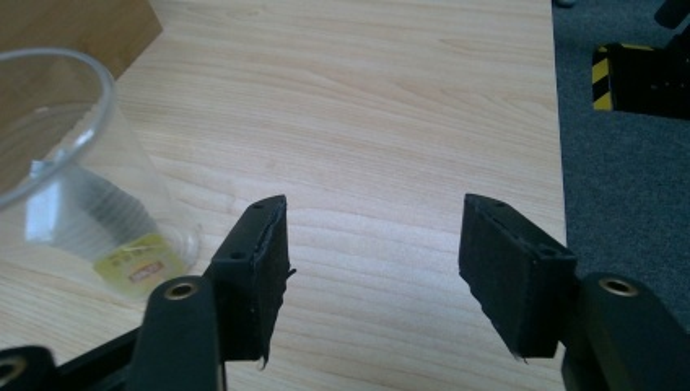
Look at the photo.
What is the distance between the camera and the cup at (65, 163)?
9.0 centimeters
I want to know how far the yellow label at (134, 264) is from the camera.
13.6 centimeters
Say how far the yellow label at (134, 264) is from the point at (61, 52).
7.8 centimeters
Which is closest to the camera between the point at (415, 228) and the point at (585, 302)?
The point at (585, 302)
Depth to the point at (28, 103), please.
13.0 centimeters
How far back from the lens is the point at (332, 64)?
25.6 centimeters
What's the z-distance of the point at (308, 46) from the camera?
26.9 centimeters
